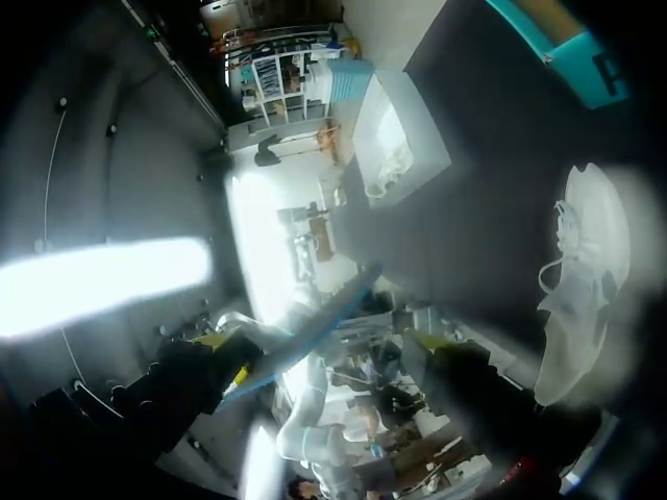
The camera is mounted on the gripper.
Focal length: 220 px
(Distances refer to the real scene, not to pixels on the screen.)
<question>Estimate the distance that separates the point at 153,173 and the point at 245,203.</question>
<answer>About 7.5 feet, straight-line.</answer>
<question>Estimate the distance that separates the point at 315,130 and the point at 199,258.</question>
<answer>About 12.3 feet, straight-line.</answer>
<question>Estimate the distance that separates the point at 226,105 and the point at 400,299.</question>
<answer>About 17.8 feet, straight-line.</answer>
